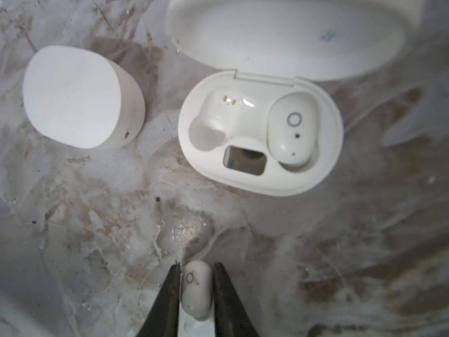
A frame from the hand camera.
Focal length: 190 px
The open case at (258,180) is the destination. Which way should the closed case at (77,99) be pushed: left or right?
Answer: right
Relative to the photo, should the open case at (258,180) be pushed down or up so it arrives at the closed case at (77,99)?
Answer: up
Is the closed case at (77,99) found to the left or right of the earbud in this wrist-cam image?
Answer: left
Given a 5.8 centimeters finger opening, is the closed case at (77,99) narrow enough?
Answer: yes
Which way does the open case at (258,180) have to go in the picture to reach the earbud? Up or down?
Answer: down
